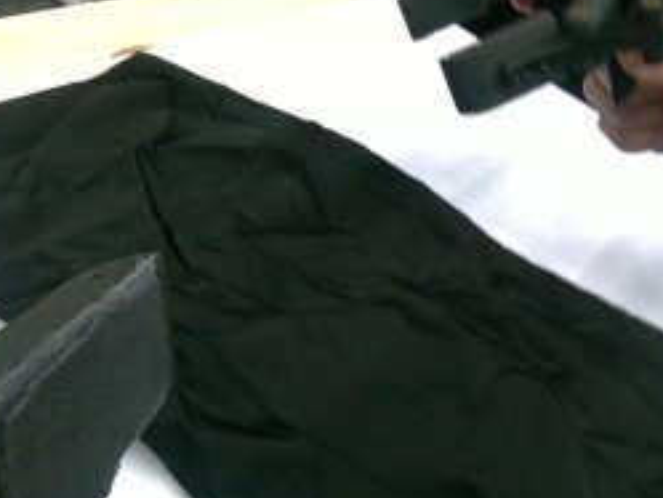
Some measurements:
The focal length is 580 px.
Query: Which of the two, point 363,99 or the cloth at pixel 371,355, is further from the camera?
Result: Point 363,99
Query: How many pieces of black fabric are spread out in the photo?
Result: One
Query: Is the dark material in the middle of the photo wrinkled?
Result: Yes
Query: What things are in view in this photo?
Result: Black fabric, a white surface, gripper jaws, a hand-held dark device
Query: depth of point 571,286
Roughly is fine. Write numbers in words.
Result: Thirty centimetres
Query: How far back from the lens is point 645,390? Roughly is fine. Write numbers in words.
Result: Twenty-six centimetres
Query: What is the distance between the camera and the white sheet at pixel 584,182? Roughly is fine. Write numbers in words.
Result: Thirty-seven centimetres
